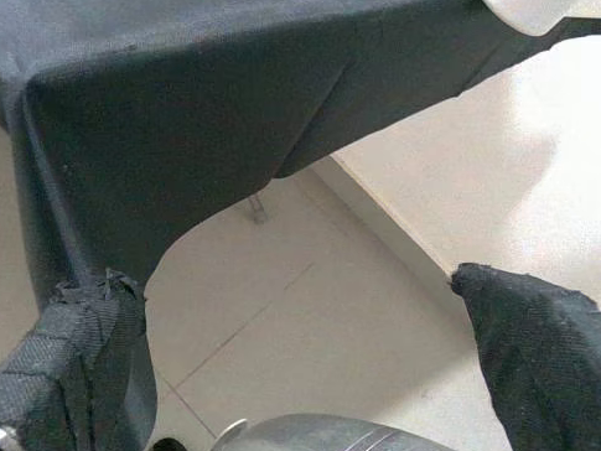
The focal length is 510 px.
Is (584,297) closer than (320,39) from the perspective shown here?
Yes

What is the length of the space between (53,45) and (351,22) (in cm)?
13.5

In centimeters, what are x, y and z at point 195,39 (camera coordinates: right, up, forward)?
(-3.7, 6.5, 17.3)

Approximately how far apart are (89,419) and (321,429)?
295 mm

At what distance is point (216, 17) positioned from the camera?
183mm

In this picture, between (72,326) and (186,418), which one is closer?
(72,326)

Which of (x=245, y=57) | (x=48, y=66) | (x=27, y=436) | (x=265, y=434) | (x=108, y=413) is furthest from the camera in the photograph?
(x=265, y=434)

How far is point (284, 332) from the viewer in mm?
924

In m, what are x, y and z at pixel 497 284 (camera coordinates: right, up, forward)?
(0.036, -0.011, 0.094)

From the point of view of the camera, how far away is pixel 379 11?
0.244 m

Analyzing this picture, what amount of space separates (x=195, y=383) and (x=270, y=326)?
7.04 inches

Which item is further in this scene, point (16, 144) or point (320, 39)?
point (320, 39)

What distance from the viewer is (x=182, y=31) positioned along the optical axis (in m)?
0.172

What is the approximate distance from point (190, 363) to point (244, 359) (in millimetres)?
98

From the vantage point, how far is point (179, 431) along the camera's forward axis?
0.766 m

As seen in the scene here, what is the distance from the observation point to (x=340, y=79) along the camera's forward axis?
26.3 cm

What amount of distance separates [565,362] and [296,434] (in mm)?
309

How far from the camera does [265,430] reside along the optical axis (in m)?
0.382

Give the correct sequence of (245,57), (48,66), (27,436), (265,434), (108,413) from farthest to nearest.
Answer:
(265,434) > (245,57) > (48,66) > (108,413) > (27,436)

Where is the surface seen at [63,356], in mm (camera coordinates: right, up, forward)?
(-33, -18, 67)

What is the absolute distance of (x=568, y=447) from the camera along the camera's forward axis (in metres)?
0.073

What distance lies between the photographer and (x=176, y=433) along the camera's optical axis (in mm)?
764
